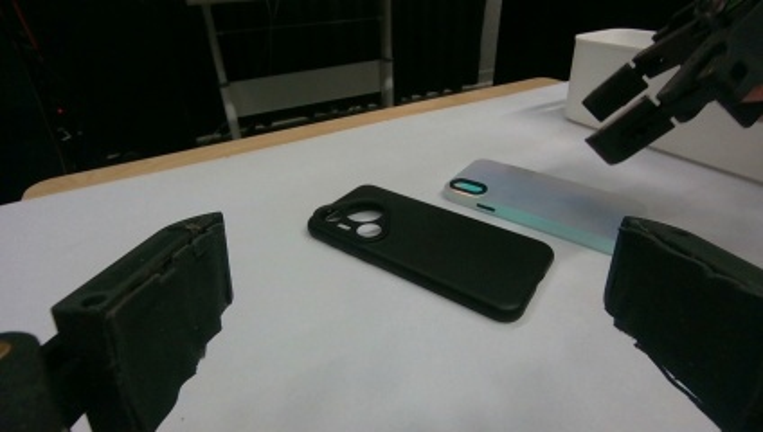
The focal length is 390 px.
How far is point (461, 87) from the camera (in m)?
2.689
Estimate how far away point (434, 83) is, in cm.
257.2
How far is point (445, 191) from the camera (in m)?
0.334
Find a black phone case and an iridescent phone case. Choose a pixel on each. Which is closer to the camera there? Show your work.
Black phone case: at (432, 249), depth ≈ 26.0 cm
Iridescent phone case: at (540, 206), depth ≈ 30.7 cm
Compare the depths: 26.0 < 30.7
Closer to the camera: black phone case
